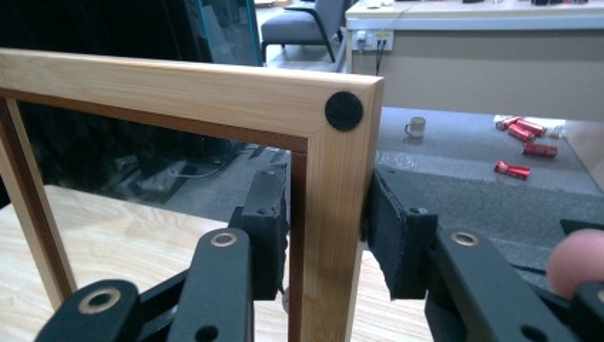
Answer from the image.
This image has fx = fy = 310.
lens-to-grey floor seen at (456,171) distance (feet): 5.1
lens-to-spot at pixel (560,190) distance (feet): 4.5
lens-to-small mug seen at (413,127) distance (feet): 6.0
lens-to-spot at pixel (455,70) distance (feet): 4.1
lens-to-spot at pixel (175,22) distance (feet): 3.9
lens-to-spot at pixel (564,225) distance (feet): 4.0
farther target (the spot at pixel (107,43), the spot at pixel (332,81)): spot at pixel (107,43)
